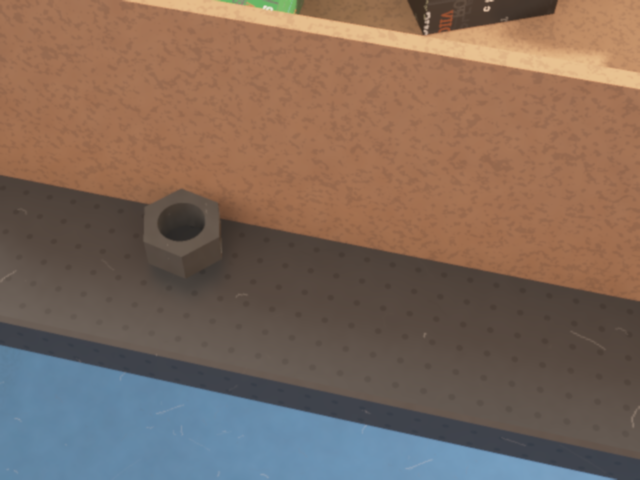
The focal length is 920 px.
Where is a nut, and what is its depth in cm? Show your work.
Position in the image: (176, 216)
Edge pixels: (180, 189), (184, 277)
Span in pixels = √((184 - 180)² + (277 - 189)²) = 88 px
Real span ≈ 4.0 cm
Distance = focal length × real span / span in pixels = 920 × 4.0 / 88 = 41.8 cm
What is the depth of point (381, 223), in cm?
39.5
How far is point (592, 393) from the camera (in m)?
0.372
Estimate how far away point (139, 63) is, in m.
0.349
